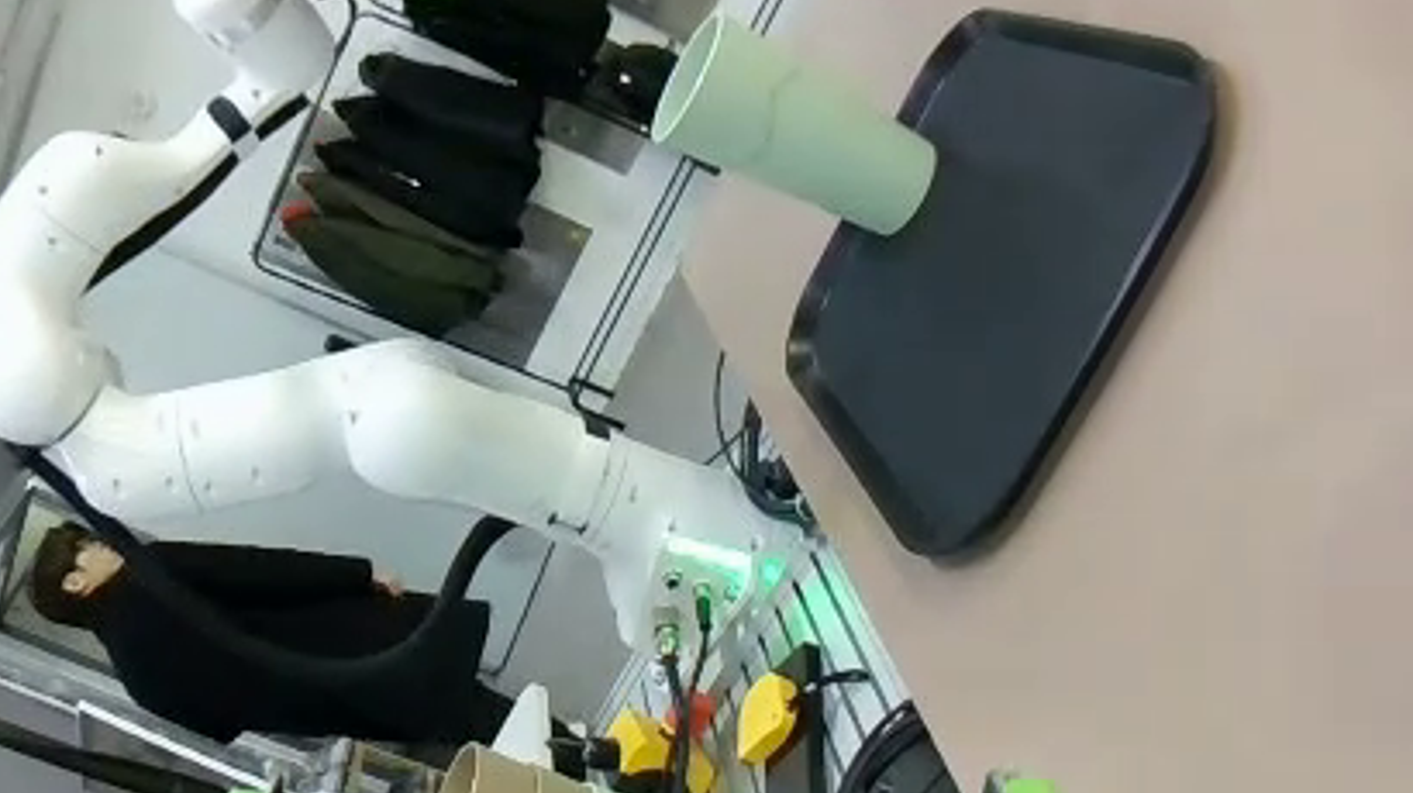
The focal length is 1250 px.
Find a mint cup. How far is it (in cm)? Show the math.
Position in the image: (749, 108)
Endpoints: (773, 186), (827, 78)
Size in the image = √((827 − 773)² + (186 − 78)²) = 121 px
Real size ≈ 7.2 cm
Depth = focal length × real size ÷ size in the image = 1250 × 7.2 ÷ 121 = 74.4 cm
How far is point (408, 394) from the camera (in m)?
0.979
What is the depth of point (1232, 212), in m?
0.445
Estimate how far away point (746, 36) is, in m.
0.680
